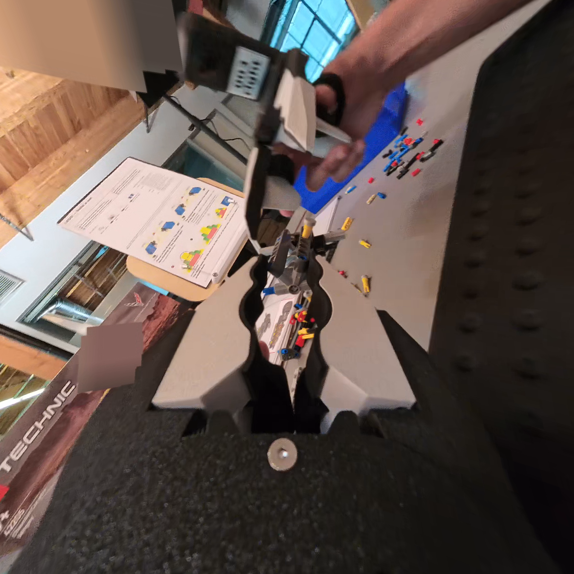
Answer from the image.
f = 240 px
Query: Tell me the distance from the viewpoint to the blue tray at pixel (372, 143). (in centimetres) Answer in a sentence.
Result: The distance from the camera to the blue tray at pixel (372, 143) is 45.4 cm.
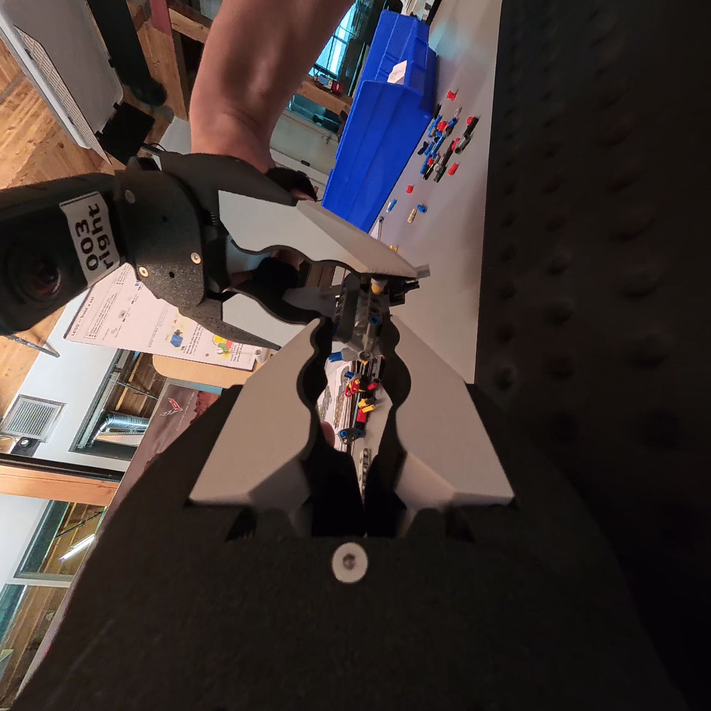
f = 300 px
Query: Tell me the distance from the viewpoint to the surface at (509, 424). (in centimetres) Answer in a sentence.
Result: The distance from the camera to the surface at (509, 424) is 8.1 cm.
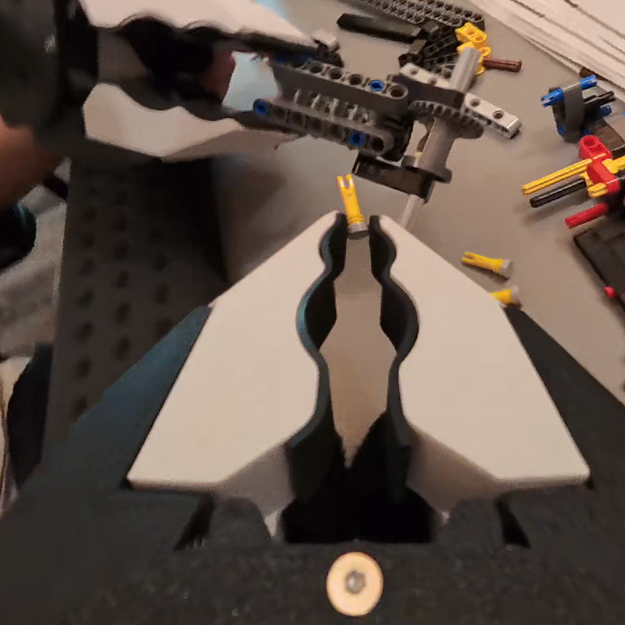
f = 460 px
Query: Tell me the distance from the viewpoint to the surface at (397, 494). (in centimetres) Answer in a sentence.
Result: The distance from the camera to the surface at (397, 494) is 16.9 cm.
